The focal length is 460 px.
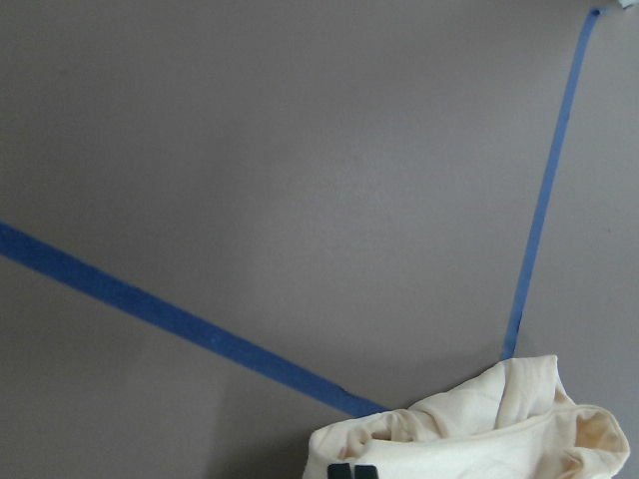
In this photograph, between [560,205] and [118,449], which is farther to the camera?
[560,205]

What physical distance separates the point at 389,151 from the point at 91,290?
0.159 meters

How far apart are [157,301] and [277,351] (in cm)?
5.6

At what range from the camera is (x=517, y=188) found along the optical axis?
0.975 feet

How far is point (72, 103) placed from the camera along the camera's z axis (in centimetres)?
17.6

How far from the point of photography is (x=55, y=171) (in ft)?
0.560

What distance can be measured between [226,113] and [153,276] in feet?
0.257

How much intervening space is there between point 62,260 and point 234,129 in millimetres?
88

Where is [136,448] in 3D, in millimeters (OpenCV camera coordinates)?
(-68, 77, 172)

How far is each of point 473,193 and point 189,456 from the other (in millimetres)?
206

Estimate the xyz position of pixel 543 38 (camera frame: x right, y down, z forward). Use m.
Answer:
(0.160, -0.146, 0.331)

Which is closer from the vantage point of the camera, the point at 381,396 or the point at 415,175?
the point at 381,396

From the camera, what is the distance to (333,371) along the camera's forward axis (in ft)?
0.709

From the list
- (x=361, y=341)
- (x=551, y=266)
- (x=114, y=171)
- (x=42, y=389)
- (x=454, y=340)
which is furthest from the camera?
(x=551, y=266)

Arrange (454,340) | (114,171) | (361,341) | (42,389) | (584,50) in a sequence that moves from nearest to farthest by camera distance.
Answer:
1. (42,389)
2. (114,171)
3. (361,341)
4. (454,340)
5. (584,50)

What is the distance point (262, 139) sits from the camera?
0.699 feet

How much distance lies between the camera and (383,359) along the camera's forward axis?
9.06 inches

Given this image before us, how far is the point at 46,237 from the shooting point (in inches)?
6.56

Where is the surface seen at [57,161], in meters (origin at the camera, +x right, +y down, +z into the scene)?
(-0.097, -0.030, 0.171)

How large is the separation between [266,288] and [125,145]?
8.2 cm

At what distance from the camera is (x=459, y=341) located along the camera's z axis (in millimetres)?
256

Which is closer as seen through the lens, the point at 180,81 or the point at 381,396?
the point at 180,81

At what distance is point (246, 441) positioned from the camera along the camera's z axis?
0.192 metres
